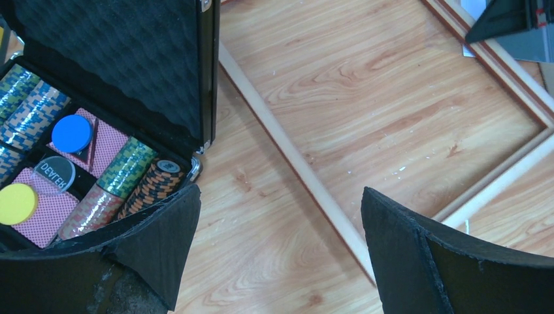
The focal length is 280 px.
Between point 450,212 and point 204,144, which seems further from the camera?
point 450,212

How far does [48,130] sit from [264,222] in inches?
11.91

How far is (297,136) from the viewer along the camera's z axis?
382 millimetres

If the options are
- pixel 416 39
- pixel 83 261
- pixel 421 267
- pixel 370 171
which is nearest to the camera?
pixel 83 261

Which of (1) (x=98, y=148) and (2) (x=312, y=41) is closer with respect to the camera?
(1) (x=98, y=148)

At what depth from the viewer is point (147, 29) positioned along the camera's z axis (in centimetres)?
24.9

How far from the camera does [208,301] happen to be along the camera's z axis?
337 millimetres

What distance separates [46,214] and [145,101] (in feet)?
0.598

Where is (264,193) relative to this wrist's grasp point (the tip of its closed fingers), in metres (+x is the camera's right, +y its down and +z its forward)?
(-0.022, 0.026, 0.216)

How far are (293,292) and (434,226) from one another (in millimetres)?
283

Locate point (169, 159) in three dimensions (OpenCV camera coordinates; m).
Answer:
(-0.137, 0.000, 0.343)

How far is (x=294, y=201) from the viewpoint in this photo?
0.363 m

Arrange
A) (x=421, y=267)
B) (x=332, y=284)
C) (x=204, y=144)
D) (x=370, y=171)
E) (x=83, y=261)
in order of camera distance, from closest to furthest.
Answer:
(x=83, y=261), (x=421, y=267), (x=204, y=144), (x=332, y=284), (x=370, y=171)

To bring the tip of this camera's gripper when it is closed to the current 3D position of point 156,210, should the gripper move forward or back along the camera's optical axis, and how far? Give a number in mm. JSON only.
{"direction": "back", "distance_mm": 42}

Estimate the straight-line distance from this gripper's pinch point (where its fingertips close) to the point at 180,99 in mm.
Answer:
203

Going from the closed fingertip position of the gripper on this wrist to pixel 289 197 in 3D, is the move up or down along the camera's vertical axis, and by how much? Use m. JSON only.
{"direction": "down", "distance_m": 0.031}

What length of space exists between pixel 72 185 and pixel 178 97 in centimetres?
18.7

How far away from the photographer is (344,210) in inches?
14.14

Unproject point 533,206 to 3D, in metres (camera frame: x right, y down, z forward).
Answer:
(0.321, 0.059, 0.357)

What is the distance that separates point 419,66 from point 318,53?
147 millimetres

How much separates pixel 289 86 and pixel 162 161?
19.6 centimetres

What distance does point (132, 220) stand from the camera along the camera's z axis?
9.5 centimetres

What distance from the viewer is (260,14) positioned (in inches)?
16.72

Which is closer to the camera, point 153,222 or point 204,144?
point 153,222

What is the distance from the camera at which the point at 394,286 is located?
0.349 ft

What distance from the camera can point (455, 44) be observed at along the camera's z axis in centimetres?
41.1

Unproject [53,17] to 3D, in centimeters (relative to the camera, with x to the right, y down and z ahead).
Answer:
(-25.5, -15.8, 31.1)
